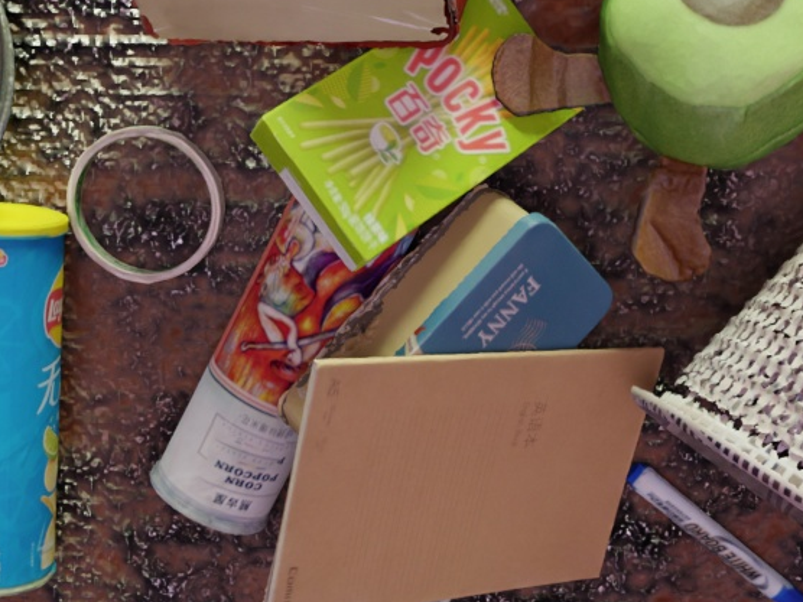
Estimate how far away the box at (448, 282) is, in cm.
69.0
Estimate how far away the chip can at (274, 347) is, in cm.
71.8
